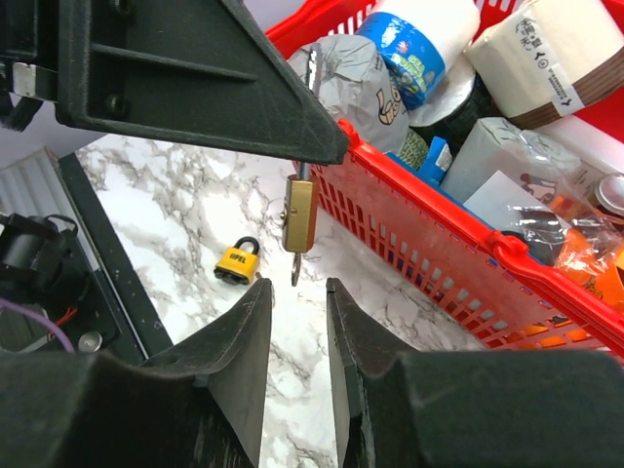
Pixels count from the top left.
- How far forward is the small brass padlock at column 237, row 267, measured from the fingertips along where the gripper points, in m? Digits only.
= 0.204
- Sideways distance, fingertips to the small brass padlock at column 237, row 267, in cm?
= 9.1 left
